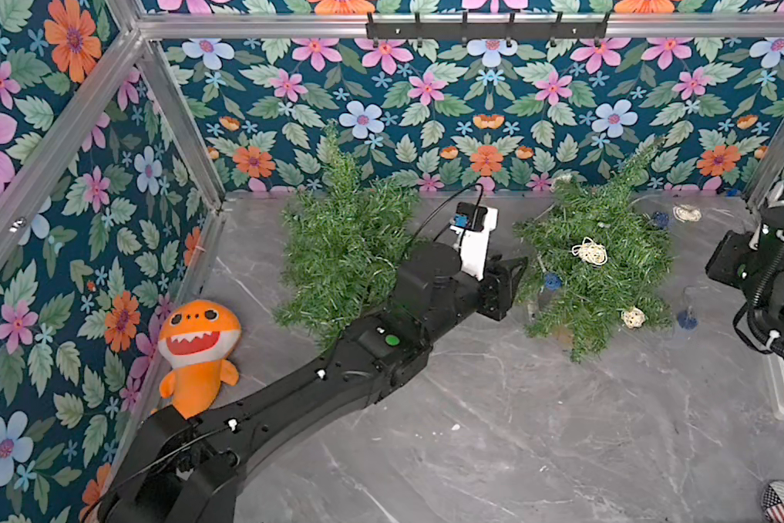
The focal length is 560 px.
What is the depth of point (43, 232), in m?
0.779
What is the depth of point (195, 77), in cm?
104.1
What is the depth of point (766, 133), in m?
1.147
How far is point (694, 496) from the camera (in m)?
0.845
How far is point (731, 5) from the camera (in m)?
0.940
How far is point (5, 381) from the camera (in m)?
0.716
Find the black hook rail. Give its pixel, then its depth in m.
(465, 31), 0.929 m
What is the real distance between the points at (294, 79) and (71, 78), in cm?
34.8
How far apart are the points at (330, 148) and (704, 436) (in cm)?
87.1
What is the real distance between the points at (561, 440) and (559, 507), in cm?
10.0
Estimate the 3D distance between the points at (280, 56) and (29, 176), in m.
0.447
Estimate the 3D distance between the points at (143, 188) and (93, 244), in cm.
17.1
